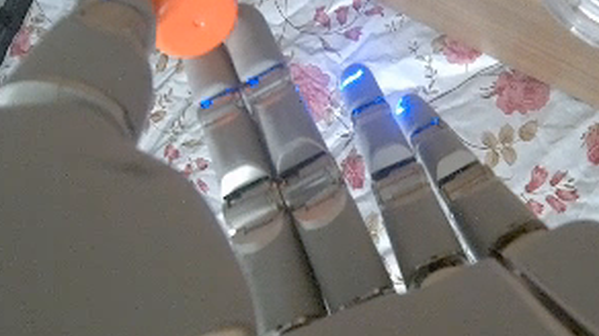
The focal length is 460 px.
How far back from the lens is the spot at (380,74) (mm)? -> 563 mm, roughly.
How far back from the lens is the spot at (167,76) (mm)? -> 686 mm, roughly.
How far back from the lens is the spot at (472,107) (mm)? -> 515 mm, roughly.
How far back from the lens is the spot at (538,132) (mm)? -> 480 mm, roughly.
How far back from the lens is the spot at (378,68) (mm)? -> 565 mm, roughly.
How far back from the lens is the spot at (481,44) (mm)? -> 494 mm, roughly.
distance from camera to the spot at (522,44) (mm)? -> Somewhere near 434 mm.
